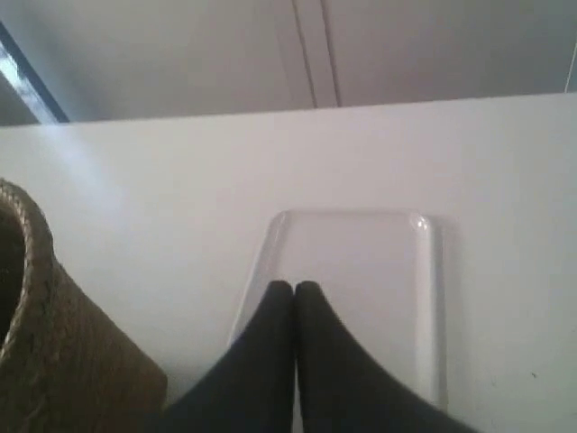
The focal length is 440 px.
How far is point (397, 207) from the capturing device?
1.719ft

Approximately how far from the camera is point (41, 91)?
128.7 cm

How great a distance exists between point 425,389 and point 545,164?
1.016 ft

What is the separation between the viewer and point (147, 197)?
632 millimetres

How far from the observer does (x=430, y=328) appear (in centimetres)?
41.2

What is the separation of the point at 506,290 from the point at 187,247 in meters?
0.354

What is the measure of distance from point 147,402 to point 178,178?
0.346 m

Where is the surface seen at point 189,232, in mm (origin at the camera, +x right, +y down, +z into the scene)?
(-124, 44, 566)

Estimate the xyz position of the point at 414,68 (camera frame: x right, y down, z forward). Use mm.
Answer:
(257, -263, 905)

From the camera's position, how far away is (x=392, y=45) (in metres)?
0.881

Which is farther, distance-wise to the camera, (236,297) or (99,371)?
(236,297)

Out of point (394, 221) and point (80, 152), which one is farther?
point (80, 152)

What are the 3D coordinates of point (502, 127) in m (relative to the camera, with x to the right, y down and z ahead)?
(0.281, -0.092, 0.585)

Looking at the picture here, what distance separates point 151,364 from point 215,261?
0.486ft

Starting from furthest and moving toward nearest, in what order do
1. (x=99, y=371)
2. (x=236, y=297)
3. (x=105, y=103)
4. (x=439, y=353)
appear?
(x=105, y=103) > (x=236, y=297) > (x=439, y=353) > (x=99, y=371)

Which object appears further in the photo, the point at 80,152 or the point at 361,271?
the point at 80,152

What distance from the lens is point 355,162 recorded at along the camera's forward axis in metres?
0.596

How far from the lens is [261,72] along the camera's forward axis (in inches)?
40.53

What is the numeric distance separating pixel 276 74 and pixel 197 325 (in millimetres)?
697

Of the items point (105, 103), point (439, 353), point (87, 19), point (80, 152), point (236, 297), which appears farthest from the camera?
point (105, 103)

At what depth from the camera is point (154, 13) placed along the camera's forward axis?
99.4 centimetres

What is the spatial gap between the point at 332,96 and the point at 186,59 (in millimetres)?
361

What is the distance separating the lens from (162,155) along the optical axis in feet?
2.296
